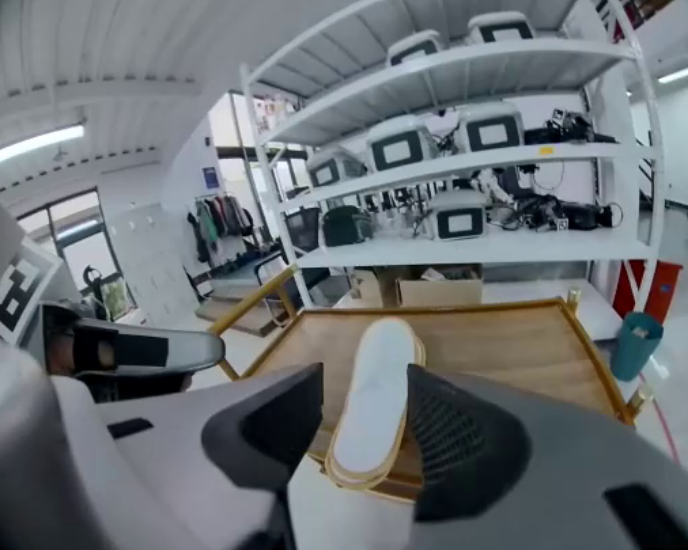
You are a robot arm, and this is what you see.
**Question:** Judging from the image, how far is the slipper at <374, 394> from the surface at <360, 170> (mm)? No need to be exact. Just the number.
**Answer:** 1235

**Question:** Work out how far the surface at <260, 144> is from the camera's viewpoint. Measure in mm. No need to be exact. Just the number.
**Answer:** 1048

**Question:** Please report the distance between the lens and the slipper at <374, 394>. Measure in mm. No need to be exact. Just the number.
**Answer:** 257

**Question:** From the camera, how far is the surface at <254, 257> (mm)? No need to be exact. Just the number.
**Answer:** 4121

